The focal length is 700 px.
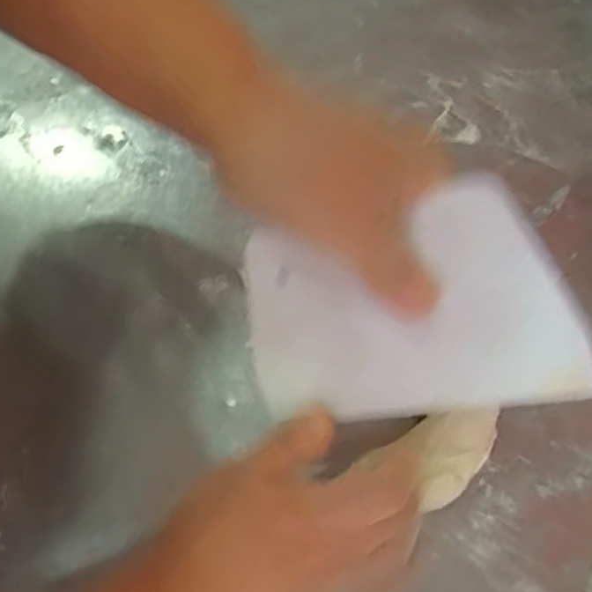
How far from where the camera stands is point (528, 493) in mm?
411

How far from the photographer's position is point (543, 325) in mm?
287

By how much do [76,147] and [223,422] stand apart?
0.724 feet

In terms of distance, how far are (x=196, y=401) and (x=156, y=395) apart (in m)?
0.025

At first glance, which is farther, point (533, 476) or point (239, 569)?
point (533, 476)

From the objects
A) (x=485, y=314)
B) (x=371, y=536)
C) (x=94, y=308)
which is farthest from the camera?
(x=94, y=308)

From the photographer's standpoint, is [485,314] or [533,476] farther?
[533,476]

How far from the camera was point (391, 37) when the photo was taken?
52.1cm

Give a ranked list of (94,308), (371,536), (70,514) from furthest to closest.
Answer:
(94,308) > (70,514) > (371,536)

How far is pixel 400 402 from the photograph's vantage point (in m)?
0.325

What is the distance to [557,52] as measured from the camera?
52.3 cm

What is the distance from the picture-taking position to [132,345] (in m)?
0.435

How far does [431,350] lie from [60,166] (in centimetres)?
31.0

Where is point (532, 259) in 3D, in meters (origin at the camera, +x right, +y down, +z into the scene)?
(0.091, -0.014, 0.272)

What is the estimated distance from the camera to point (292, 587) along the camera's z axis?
0.303m

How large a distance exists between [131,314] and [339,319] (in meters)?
0.176

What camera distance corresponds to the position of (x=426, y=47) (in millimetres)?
518

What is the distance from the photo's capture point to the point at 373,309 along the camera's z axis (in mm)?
303

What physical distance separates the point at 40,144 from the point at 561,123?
0.368m

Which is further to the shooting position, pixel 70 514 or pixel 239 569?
pixel 70 514

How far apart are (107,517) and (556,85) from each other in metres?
0.427

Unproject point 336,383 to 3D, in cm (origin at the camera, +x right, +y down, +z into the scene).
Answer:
(1.9, 4.1, 33.1)

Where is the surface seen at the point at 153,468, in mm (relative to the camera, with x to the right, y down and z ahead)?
(-83, 100, 406)
